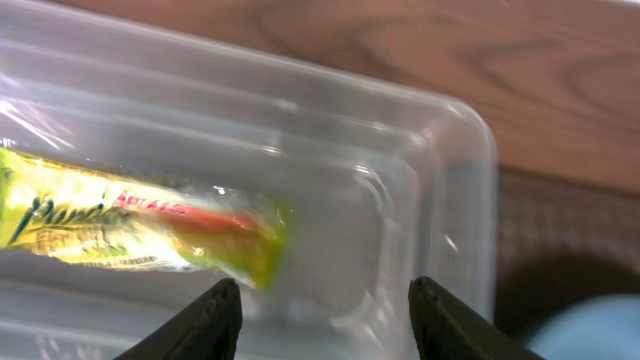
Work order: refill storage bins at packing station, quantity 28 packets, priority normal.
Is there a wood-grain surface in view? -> Yes, a brown wood-grain surface is visible.
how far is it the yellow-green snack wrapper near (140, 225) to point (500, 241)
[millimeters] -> 242 millimeters
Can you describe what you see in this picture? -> A shiny yellow packet with red and green markings lies in a clear plastic container near a brown wood-grain surface, with dark gripper fingertips at the bottom edge and part of a blue object at the lower right.
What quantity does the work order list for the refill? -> The work order lists 28 packets.
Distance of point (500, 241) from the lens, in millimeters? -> 240 millimeters
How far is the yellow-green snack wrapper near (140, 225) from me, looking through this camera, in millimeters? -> 181 millimeters
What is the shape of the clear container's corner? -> Rounded
